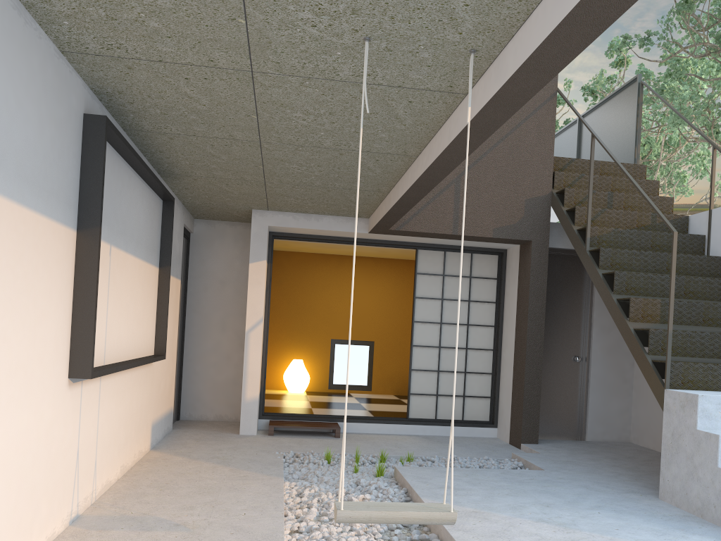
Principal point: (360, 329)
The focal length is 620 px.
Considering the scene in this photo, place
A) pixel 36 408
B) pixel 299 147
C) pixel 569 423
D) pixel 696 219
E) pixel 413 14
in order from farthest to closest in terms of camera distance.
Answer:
pixel 569 423
pixel 696 219
pixel 299 147
pixel 36 408
pixel 413 14

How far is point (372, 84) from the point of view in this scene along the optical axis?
9.31 feet

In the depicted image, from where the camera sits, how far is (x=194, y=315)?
6.76m

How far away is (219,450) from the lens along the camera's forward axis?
17.1 feet

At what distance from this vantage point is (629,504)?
394cm

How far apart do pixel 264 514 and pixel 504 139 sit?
429 centimetres

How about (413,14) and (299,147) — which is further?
(299,147)

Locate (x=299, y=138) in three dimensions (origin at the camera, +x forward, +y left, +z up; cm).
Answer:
(369, 36, 113)

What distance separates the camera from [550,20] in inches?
78.0

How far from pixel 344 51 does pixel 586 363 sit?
4.90 m

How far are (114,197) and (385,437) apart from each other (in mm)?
3712

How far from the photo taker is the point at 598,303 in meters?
6.48

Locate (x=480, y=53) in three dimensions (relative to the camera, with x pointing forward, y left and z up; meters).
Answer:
(2.47, -0.48, 1.09)

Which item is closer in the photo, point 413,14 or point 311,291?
point 413,14

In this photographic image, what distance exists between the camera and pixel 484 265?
22.3ft

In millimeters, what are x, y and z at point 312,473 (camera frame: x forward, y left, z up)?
(4629, 359, -1075)

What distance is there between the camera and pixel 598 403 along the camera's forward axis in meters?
6.48

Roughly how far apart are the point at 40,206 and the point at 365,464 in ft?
10.5

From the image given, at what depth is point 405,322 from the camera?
9.44 metres

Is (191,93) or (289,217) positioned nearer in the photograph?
(191,93)

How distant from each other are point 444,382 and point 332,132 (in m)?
3.78

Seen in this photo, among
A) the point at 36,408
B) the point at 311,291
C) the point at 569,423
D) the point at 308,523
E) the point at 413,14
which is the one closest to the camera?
the point at 413,14

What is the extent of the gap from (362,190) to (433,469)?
2.24 m
